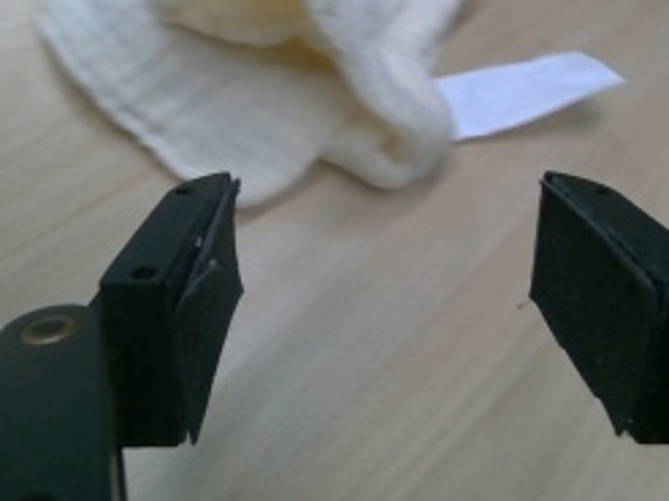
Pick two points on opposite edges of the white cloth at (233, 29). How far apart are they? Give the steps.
True span ≈ 14.3 cm
Opposite edges: (41, 29), (445, 29)
Span in pixels = 445 - 41 = 404 px
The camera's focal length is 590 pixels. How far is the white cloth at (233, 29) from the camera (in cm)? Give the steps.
Depth = focal length × true span / span in pixels = 590 × 14.3 / 404 = 20.9 cm
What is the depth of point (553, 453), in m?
0.142
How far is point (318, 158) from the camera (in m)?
0.179
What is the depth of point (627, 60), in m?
0.241
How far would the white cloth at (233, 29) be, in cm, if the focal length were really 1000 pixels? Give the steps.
Depth = focal length × true span / span in pixels = 1000 × 14.3 / 404 = 35.4 cm
